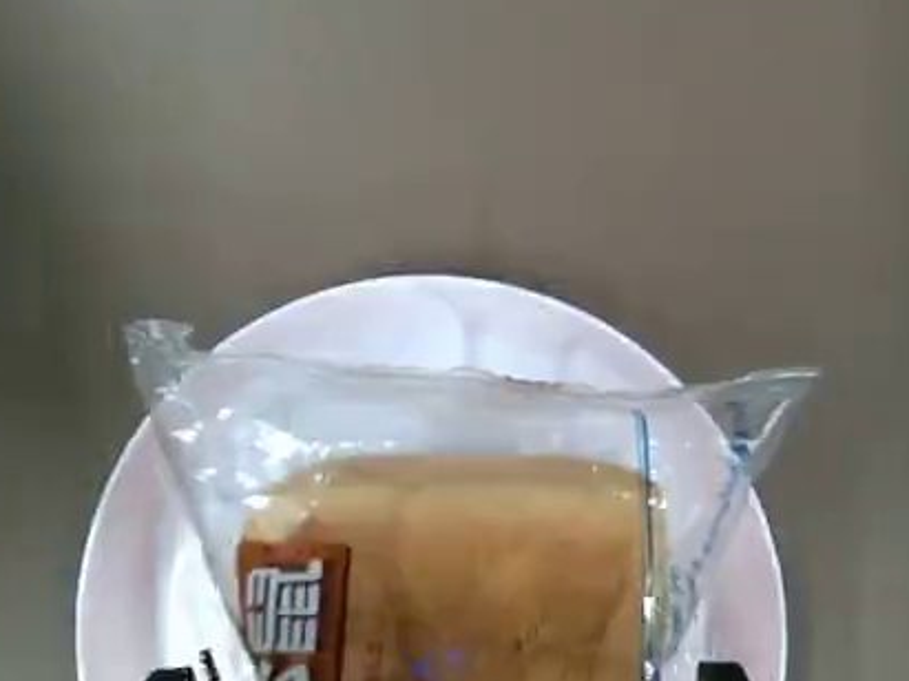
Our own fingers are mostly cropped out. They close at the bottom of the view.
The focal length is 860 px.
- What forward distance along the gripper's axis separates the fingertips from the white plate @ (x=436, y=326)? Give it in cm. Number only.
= 8.7
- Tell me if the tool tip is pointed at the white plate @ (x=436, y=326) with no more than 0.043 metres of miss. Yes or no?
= no
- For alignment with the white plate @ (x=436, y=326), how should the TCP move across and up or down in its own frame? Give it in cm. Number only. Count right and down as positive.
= [-1.0, -5.7]
